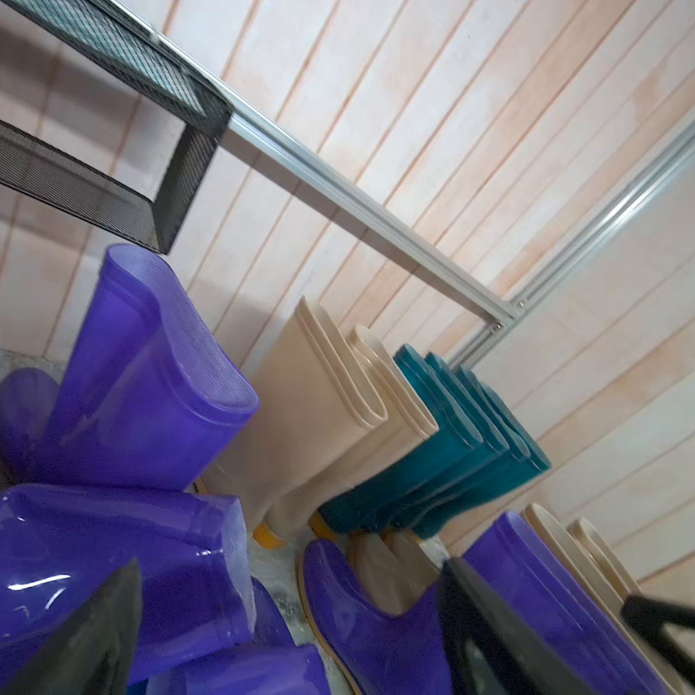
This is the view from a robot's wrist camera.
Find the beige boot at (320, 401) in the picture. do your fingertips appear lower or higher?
The fingertips are lower in the picture.

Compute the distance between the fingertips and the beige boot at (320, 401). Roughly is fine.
Distance is 28 centimeters.

